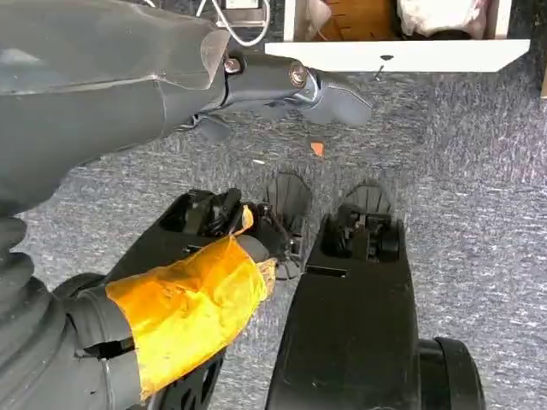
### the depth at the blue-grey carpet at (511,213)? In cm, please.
70.7 cm

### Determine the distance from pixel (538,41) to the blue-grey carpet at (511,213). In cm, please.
31.9 cm

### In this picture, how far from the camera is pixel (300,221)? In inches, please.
32.2 in

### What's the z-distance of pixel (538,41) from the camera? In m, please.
0.641 m

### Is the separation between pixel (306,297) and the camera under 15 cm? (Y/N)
N

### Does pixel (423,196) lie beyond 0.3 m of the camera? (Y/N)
Y

